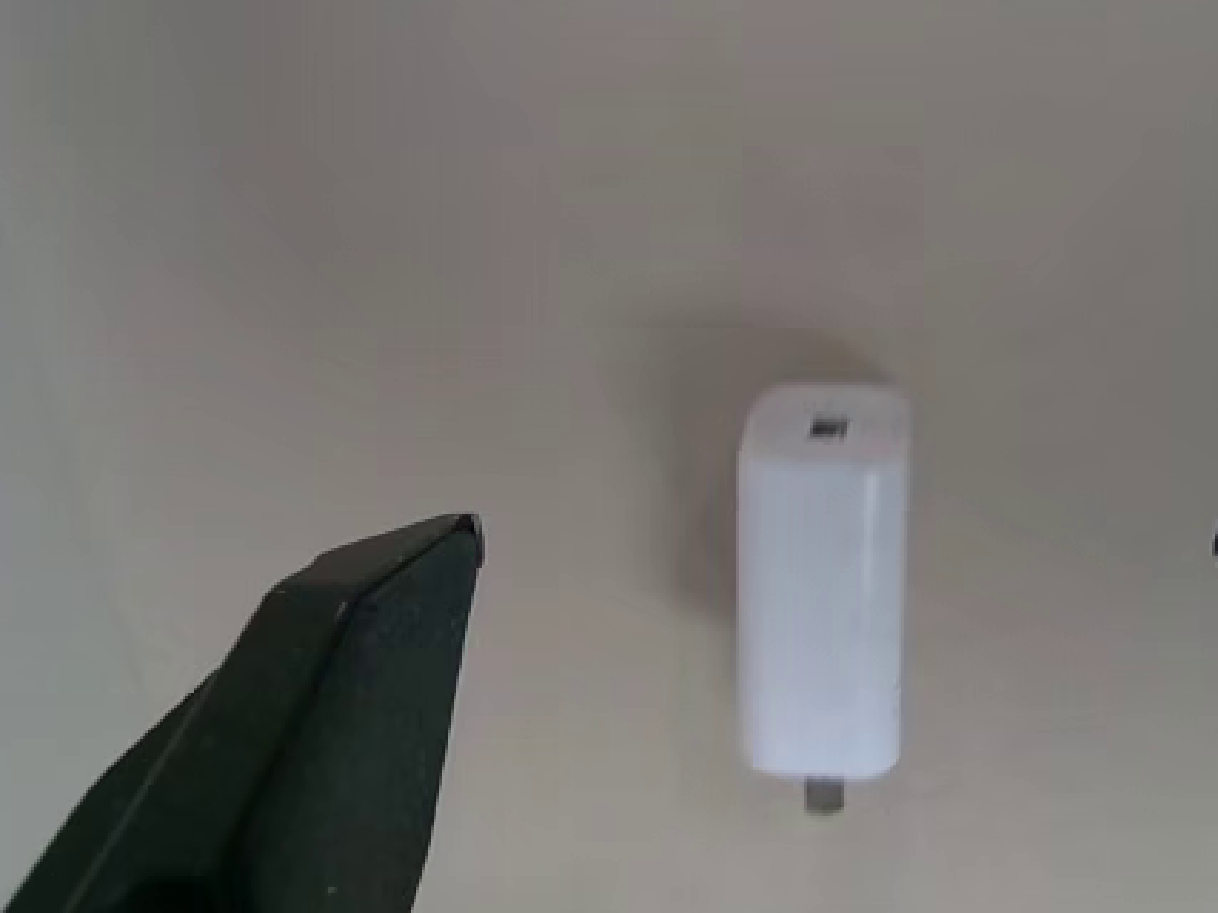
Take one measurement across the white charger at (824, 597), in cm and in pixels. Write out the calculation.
True size ~ 2.3 cm
Edge pixels: (737, 597), (905, 597)
Size in pixels = 905 - 737 = 168 px
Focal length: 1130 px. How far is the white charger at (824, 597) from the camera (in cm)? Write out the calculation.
Distance = focal length * true size / size in pixels = 1130 * 2.3 / 168 = 15.5 cm
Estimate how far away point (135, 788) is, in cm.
6.2
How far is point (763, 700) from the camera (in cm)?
16.1
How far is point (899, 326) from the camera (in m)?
0.17
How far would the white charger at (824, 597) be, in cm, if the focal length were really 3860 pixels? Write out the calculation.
Distance = focal length * true size / size in pixels = 3860 * 2.3 / 168 = 52.8 cm
